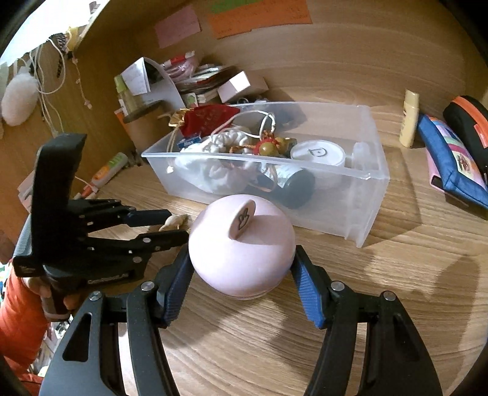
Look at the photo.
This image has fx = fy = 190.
The bin at (363, 195) stays where it is. Does the round pink container at (242, 245) need to be moved left or right to reach it?
Answer: right
Hey, quick question: would the round pink container at (242, 245) be narrow enough for the gripper if the fingers open to 0.03 m? Yes or no?
Answer: no
